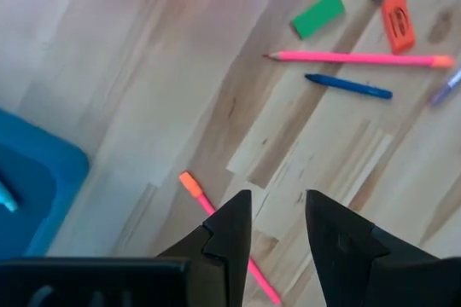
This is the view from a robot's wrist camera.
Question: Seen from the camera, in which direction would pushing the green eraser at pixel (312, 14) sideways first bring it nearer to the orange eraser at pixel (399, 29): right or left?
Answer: right

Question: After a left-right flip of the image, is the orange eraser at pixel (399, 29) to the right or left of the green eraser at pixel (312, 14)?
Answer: left

